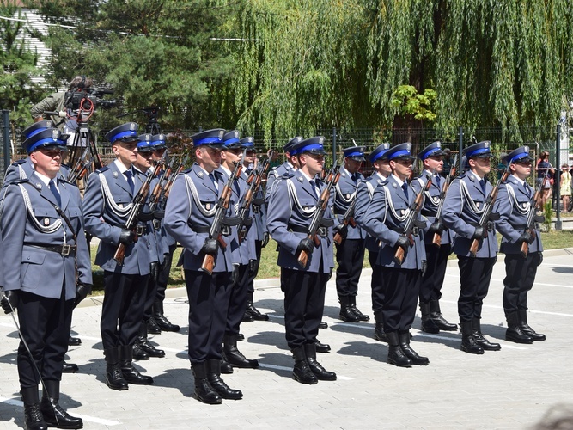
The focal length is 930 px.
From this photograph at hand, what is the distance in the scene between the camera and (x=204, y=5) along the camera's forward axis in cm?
2659

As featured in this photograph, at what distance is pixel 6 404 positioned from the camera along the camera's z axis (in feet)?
24.4

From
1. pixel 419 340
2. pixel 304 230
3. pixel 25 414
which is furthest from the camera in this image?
pixel 419 340

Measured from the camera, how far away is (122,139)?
816 centimetres

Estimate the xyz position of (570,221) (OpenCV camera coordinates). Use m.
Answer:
(6.68, 0.15, 21.88)

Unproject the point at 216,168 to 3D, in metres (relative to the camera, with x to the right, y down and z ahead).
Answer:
(-0.60, -0.39, 7.97)

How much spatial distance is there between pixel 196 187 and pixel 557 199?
15.5m

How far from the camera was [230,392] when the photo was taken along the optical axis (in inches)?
294

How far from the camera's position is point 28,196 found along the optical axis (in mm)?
6677

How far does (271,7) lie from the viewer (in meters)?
26.5

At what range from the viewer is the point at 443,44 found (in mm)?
21013

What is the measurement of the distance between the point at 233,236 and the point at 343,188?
4.29m

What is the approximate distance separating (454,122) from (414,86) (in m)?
1.62

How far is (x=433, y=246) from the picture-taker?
10.8 metres

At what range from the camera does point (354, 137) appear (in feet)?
70.6

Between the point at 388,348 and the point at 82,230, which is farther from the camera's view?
the point at 388,348

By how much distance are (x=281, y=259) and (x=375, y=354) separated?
1.78 metres

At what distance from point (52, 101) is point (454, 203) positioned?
6.41 metres

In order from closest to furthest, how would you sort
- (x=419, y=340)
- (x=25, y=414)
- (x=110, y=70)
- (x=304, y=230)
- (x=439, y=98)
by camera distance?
(x=25, y=414) → (x=304, y=230) → (x=419, y=340) → (x=439, y=98) → (x=110, y=70)

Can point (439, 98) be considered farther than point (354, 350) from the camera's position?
Yes

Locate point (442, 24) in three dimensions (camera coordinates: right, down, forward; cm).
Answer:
(359, -437, 2134)

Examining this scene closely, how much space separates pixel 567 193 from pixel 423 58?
18.2ft

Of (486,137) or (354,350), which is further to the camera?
(486,137)
